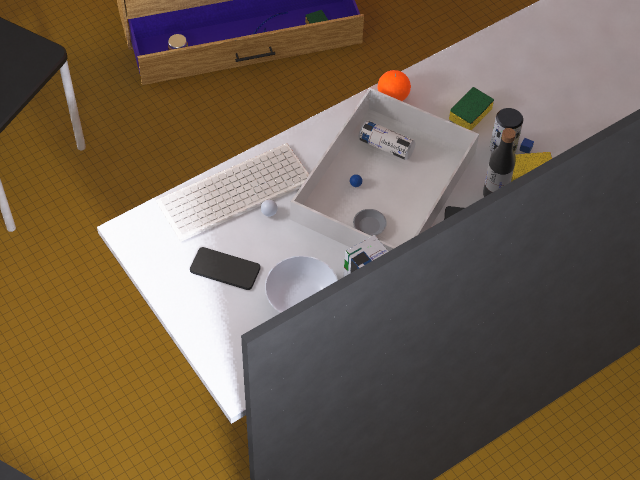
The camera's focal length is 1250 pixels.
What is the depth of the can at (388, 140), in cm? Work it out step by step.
Physical size: about 13.7 cm
Endpoints: (361, 129), (412, 151)
Apparent size = sqrt((412 - 361)^2 + (151 - 129)^2) = 56 px
Distance from the camera = focal length * physical size / apparent size = 1250 * 13.7 / 56 = 305.8 cm
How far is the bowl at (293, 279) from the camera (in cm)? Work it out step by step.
Physical size: about 15.5 cm
Endpoints: (266, 295), (324, 262)
Apparent size = sqrt((324 - 266)^2 + (295 - 262)^2) = 67 px
Distance from the camera = focal length * physical size / apparent size = 1250 * 15.5 / 67 = 289.2 cm
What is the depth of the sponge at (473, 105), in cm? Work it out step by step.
Physical size: about 10.8 cm
Endpoints: (456, 123), (485, 94)
Apparent size = sqrt((485 - 456)^2 + (123 - 94)^2) = 41 px
Distance from the camera = focal length * physical size / apparent size = 1250 * 10.8 / 41 = 329.3 cm
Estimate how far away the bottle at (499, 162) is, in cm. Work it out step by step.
Physical size: about 5.8 cm
Endpoints: (490, 160), (514, 166)
Apparent size = sqrt((514 - 490)^2 + (166 - 160)^2) = 25 px
Distance from the camera = focal length * physical size / apparent size = 1250 * 5.8 / 25 = 290.0 cm
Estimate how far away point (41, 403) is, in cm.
364.1
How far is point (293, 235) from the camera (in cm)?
294.9
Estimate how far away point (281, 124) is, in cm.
424.2
